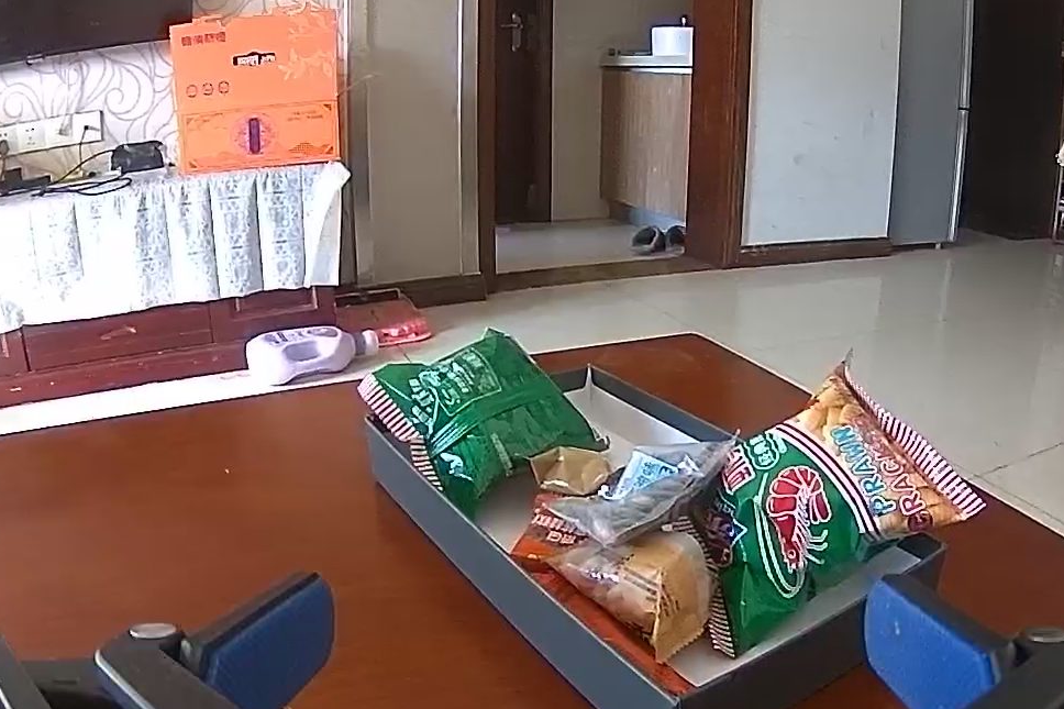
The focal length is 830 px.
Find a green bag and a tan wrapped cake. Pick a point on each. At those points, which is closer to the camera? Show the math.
Green bag: at (484, 403), depth ≈ 48.7 cm
Tan wrapped cake: at (647, 585), depth ≈ 35.3 cm
Compare the depths: 35.3 < 48.7
Closer: tan wrapped cake
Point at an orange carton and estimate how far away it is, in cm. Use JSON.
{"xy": [255, 91], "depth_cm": 178.8}
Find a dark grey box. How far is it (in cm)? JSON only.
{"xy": [558, 635], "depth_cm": 35.1}
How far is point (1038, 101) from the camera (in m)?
4.26
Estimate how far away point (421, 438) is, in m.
0.49
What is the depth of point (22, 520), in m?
0.46
